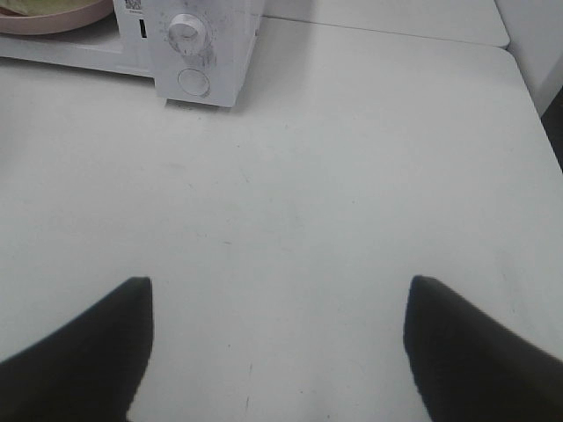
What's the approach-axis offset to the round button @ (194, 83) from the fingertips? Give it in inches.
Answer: Roughly 16.1in
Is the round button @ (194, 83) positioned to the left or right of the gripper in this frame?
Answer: Left
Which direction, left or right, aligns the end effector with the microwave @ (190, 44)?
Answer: Left
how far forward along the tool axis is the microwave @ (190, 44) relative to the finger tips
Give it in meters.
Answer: Roughly 0.364m
